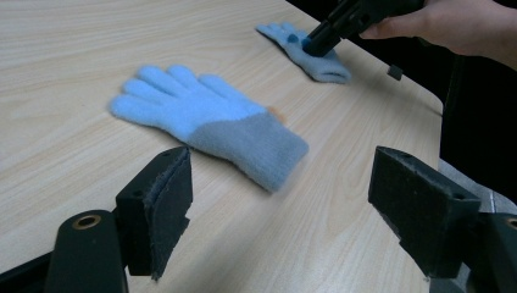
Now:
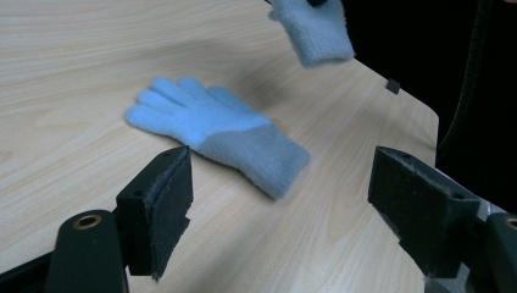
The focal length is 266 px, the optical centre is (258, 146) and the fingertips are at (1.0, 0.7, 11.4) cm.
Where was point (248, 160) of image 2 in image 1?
[241, 151]
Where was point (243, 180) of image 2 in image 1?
[236, 172]
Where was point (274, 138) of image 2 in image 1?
[270, 128]
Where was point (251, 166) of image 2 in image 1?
[245, 158]
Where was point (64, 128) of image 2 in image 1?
[41, 121]
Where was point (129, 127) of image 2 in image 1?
[114, 118]
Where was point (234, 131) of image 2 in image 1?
[227, 121]
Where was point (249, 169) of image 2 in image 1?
[242, 160]
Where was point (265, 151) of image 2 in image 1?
[259, 142]
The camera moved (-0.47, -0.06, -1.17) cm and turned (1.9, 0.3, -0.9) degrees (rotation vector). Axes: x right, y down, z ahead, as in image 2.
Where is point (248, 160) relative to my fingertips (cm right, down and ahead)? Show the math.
Same point in image 1: (241, 151)
Lens distortion: small
With the camera's turn undone = (241, 151) rotated by (-1.9, -0.3, 0.9) degrees = (239, 160)
Shift in x = 239 - 248 = -9 px, too small to triangulate
Depth ≈ 17.4 cm
Right of the camera = (x - centre x) * depth / focal length = (248 - 258) * 17.4 / 266 = -0.7 cm
Down from the camera = (y - centre y) * depth / focal length = (160 - 146) * 17.4 / 266 = 0.9 cm
From the fingertips = (right, down, depth) - fingertips = (-0.7, 0.9, 17.4) - (1.0, 0.7, 11.4) = (-1.7, 0.2, 6.0) cm
Between the fingers? no
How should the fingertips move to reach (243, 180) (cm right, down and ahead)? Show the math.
Same point in image 1: (236, 172)
Lens distortion: small
With the camera's turn undone = (236, 172) rotated by (-1.9, -0.3, 0.9) degrees = (234, 181)
Shift in x = 234 - 243 = -9 px, too small to triangulate
Depth ≈ 18.4 cm
Right of the camera = (x - centre x) * depth / focal length = (243 - 258) * 18.4 / 266 = -1.0 cm
Down from the camera = (y - centre y) * depth / focal length = (180 - 146) * 18.4 / 266 = 2.4 cm
From the fingertips = (right, down, depth) - fingertips = (-1.0, 2.4, 18.4) - (1.0, 0.7, 11.4) = (-2.0, 1.7, 7.0) cm
Between the fingers? no
